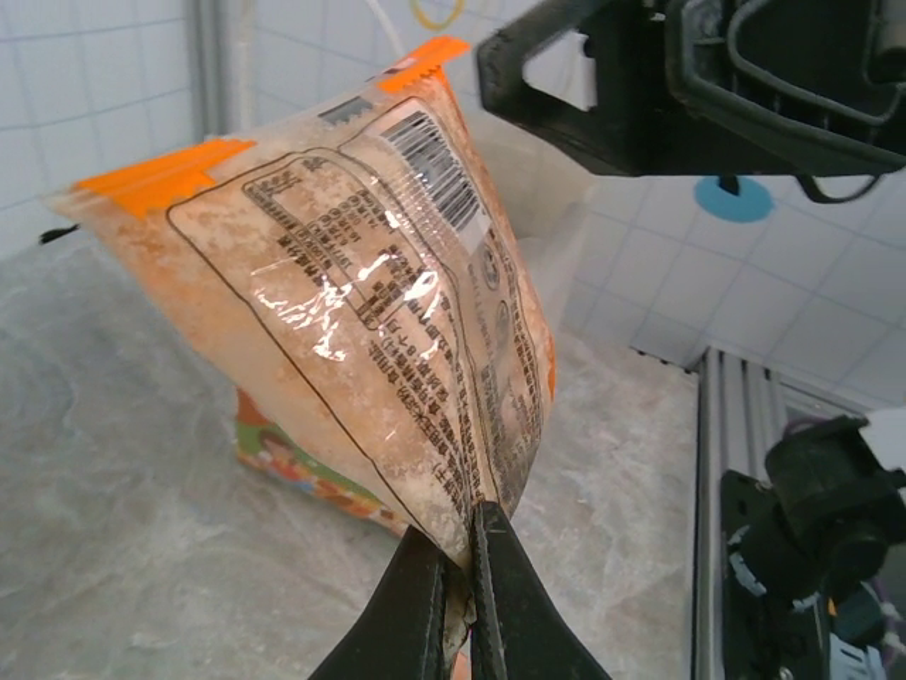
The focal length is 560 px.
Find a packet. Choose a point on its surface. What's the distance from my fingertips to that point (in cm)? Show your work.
Where the fingertips would meet: pixel (459, 533), depth ≈ 9.6 cm
Packet: pixel (368, 312), depth ≈ 6.6 cm
Forward = object depth - fingertip depth = 6.6 - 9.6 = -3.0 cm
Right of the fingertips ≈ -1.1 cm
Down from the fingertips ≈ -3.6 cm
Distance = sqrt(forward^2 + right^2 + down^2) = sqrt((-3.0)^2 + (-1.1)^2 + (-3.6)^2) = 4.8 cm
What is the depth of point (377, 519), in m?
0.377
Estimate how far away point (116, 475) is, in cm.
40.5
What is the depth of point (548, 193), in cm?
37.2
